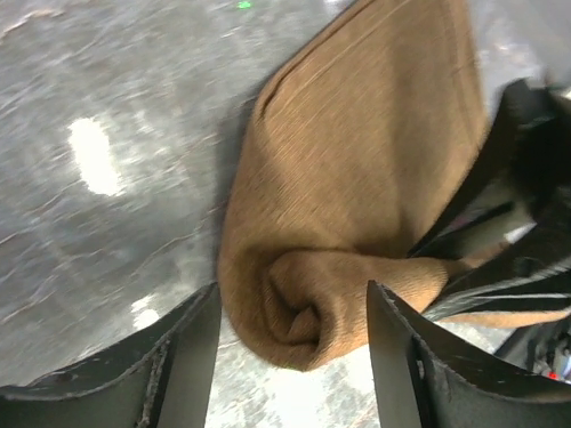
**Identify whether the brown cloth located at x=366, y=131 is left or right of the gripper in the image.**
The side of the gripper that the brown cloth is on is the right.

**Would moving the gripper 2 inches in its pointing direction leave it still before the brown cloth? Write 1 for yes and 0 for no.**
1

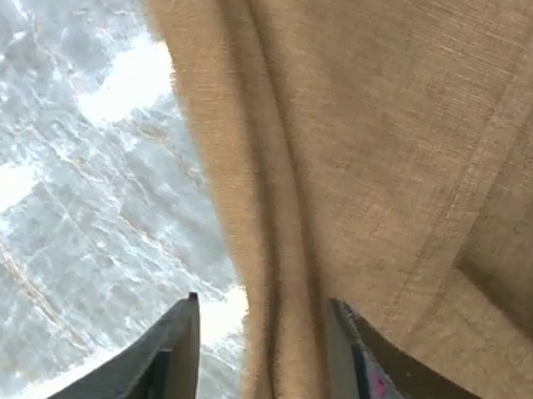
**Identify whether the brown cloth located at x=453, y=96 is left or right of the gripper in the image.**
The side of the gripper that the brown cloth is on is the right.

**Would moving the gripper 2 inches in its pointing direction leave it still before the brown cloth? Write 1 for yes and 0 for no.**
1

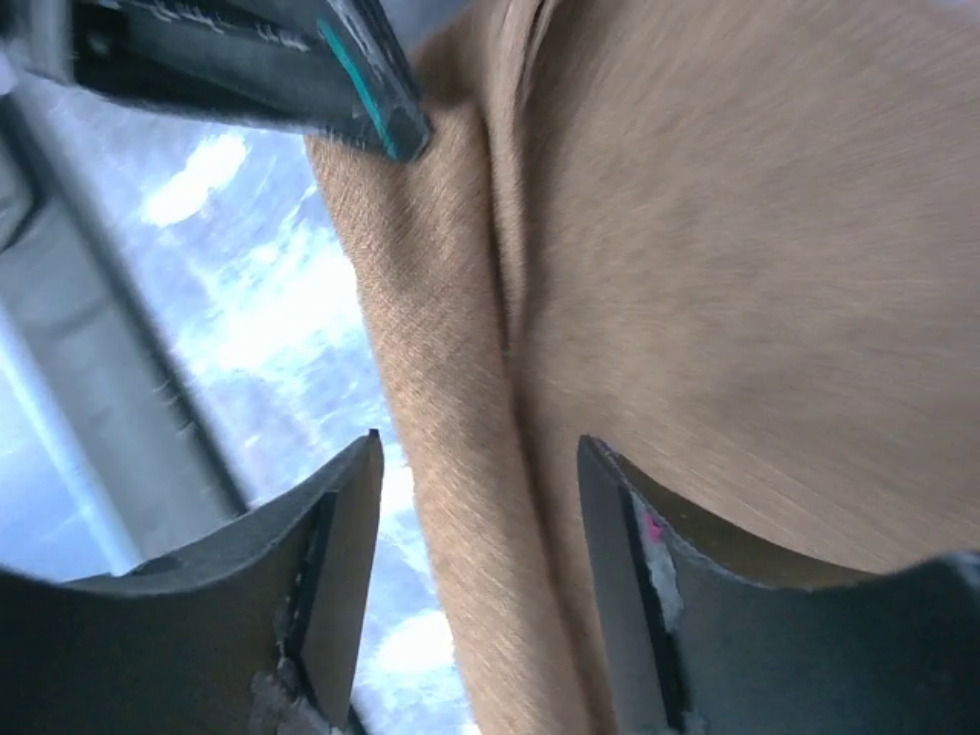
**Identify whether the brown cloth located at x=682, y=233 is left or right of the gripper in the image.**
The side of the gripper that the brown cloth is on is the right.

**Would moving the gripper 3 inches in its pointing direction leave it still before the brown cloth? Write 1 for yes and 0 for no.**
0

